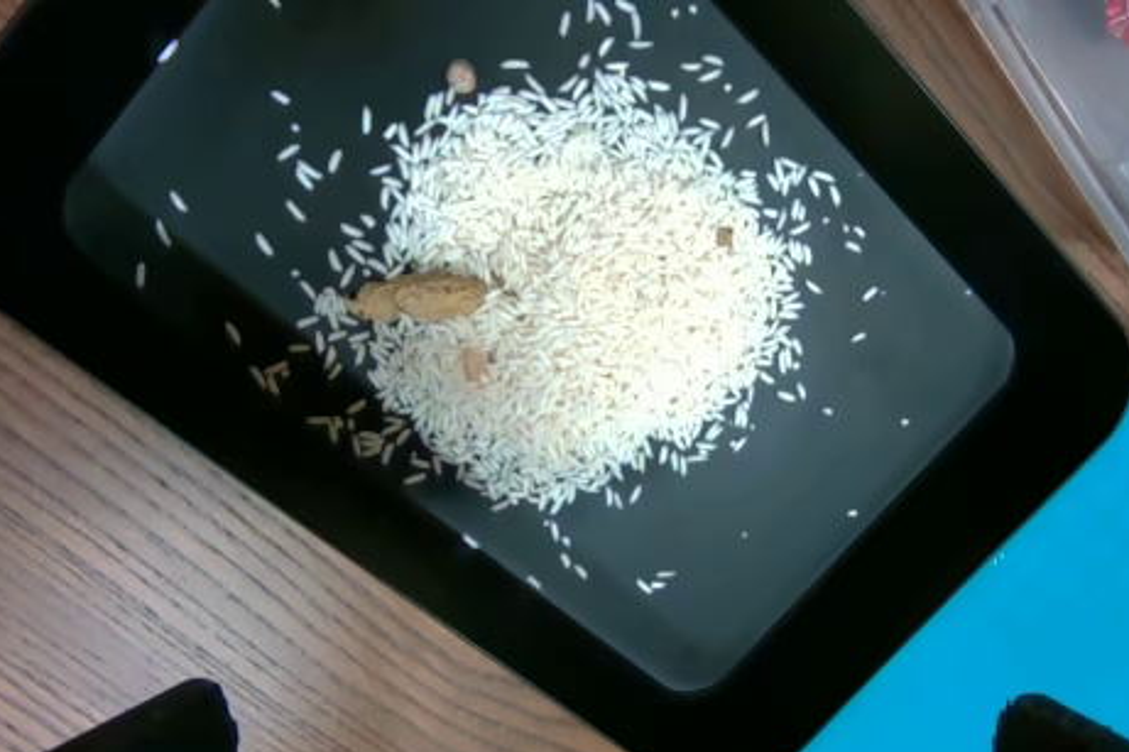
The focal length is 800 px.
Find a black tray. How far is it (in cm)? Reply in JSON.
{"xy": [885, 368], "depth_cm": 25.5}
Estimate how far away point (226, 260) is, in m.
0.218
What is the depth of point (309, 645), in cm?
25.5
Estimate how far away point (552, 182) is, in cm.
22.3
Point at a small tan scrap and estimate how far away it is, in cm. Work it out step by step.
Position in the image: (427, 297)
Edge pixels: (353, 297), (486, 297)
Size in the image = 486 - 353 = 133 px
Physical size ≈ 3.7 cm
Depth = focal length · physical size / size in the image = 800 · 3.7 / 133 = 22.3 cm
